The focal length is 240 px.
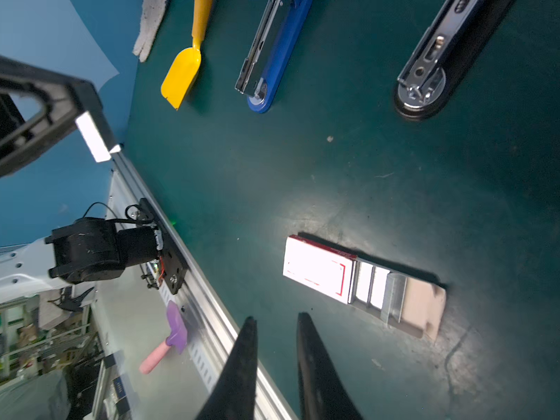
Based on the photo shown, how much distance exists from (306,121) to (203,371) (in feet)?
1.268

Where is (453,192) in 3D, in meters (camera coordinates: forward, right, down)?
(0.168, 0.120, -0.012)

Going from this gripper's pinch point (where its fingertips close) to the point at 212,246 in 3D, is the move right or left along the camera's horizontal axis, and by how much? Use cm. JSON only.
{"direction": "left", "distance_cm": 9.6}

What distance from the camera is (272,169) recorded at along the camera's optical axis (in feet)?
0.881

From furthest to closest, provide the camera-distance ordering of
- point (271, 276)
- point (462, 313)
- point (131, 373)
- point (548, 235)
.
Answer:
point (131, 373) > point (271, 276) > point (462, 313) > point (548, 235)

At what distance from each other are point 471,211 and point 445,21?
0.114 m

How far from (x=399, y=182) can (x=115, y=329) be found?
0.811 metres

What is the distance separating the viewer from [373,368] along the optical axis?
0.217m

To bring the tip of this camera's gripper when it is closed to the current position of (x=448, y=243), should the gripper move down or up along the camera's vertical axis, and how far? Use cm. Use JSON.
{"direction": "up", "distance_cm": 2.2}

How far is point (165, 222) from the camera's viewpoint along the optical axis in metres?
0.442

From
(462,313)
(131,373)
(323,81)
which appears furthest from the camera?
(131,373)

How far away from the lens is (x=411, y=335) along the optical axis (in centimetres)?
19.5

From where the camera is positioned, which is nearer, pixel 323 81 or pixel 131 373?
pixel 323 81

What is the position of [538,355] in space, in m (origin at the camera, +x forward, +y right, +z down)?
(0.151, 0.153, 0.081)

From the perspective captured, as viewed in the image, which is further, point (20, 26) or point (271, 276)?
point (20, 26)

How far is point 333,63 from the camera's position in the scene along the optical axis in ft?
0.695

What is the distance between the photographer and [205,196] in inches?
14.02

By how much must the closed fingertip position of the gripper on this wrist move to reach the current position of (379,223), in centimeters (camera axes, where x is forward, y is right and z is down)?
(10.4, 8.7, -3.4)

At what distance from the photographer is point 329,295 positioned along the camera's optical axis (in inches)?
8.84

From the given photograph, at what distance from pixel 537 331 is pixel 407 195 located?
10.2cm

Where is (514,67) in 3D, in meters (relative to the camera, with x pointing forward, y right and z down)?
(0.142, 0.143, -0.082)

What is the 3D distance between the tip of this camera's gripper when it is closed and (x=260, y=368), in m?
0.252

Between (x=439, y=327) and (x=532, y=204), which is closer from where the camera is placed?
(x=532, y=204)

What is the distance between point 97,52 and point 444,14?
2.044 feet

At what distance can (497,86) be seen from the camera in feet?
0.484

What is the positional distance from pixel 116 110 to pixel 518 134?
706 mm

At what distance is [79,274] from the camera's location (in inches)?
13.04
